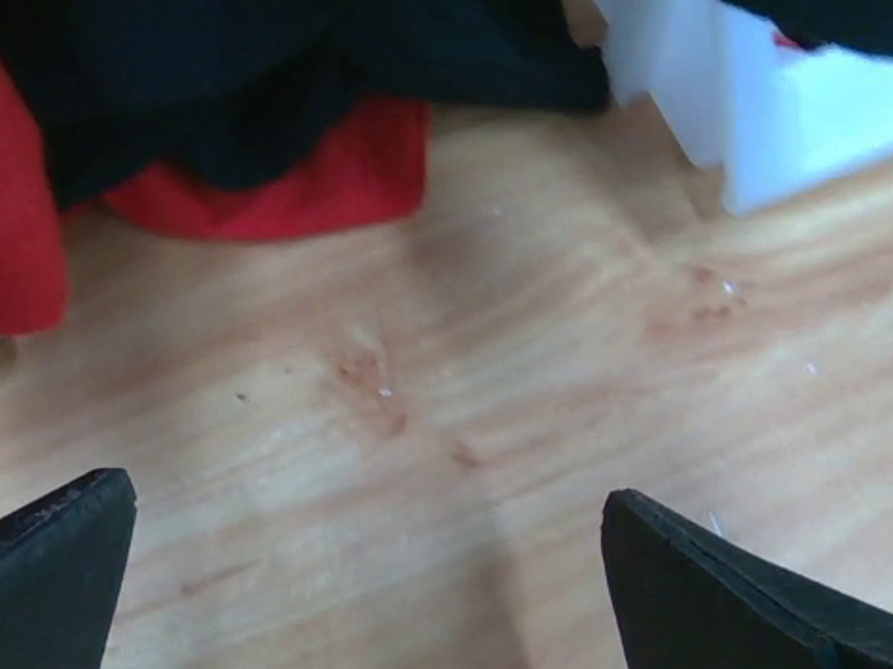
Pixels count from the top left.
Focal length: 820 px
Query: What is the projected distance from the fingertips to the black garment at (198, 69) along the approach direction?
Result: 6.7cm
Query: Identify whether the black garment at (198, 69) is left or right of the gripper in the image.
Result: Left
